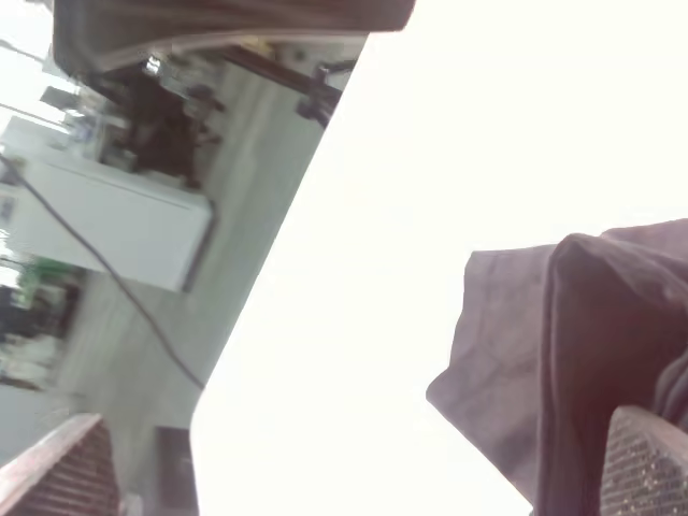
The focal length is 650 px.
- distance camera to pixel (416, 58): 465 millimetres
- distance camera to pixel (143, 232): 2814 millimetres
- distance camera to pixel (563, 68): 318 millimetres
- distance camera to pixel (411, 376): 369 millimetres
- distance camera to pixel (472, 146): 372 millimetres
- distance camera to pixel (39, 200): 2665 millimetres
